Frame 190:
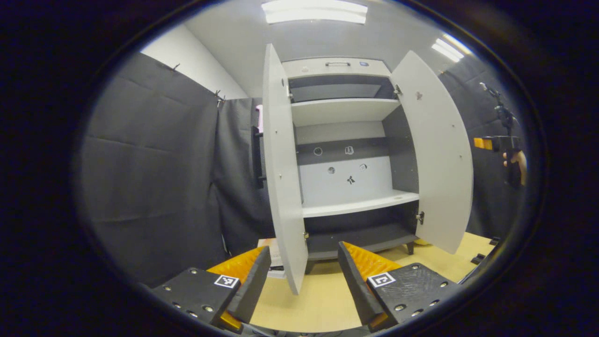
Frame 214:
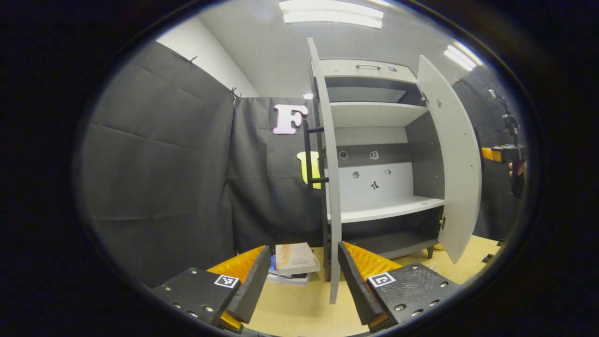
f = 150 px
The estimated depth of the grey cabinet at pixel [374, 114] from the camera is 0.589 metres.
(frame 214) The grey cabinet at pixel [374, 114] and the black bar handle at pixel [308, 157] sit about 0.523 metres from each other.
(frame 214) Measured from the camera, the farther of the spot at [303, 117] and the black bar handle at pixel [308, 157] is the spot at [303, 117].
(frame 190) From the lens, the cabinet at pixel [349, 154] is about 0.772 metres away.
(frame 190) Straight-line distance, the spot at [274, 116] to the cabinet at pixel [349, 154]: 0.564 metres.
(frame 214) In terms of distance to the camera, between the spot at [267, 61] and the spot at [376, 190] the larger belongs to the spot at [267, 61].
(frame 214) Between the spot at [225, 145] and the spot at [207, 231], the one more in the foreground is the spot at [207, 231].
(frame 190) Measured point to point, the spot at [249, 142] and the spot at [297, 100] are 0.519 metres apart.
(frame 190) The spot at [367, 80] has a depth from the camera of 0.553 metres.
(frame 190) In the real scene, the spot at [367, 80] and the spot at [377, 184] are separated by 0.638 metres, point to point.
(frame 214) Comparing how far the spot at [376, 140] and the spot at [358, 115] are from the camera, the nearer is the spot at [358, 115].
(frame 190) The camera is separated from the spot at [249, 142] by 1.061 metres.
